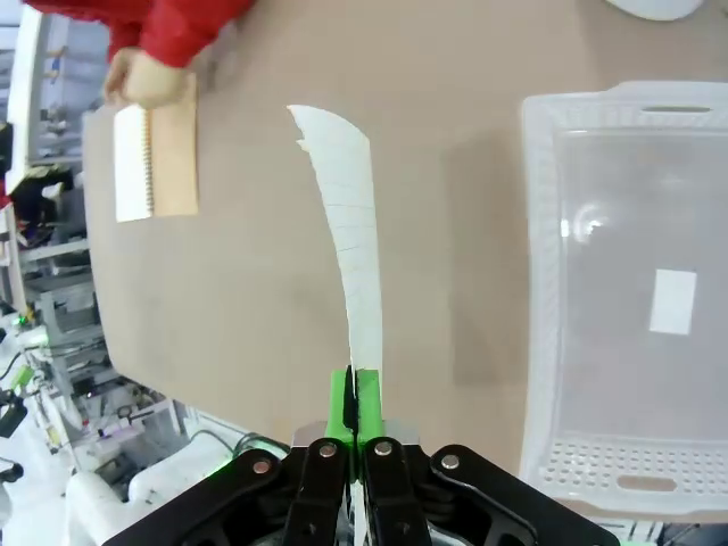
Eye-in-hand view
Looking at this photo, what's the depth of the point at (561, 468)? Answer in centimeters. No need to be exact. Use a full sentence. Seen from the camera, the point at (561, 468) lies at a depth of 29 centimeters.
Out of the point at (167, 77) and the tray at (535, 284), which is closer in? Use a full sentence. Between the point at (167, 77) and the tray at (535, 284), the lens is nearest to the tray at (535, 284).
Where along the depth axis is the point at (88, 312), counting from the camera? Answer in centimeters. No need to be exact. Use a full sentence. Relative to the camera, the point at (88, 312) sits at a depth of 238 centimeters.
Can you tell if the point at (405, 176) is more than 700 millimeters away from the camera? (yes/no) No.
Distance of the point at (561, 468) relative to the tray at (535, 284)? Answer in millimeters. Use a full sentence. Measured point to point, the tray at (535, 284) and the point at (561, 468) are 163 millimeters apart.
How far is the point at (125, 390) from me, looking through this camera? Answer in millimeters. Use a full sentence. The point at (125, 390) has a depth from the camera of 2645 millimeters.
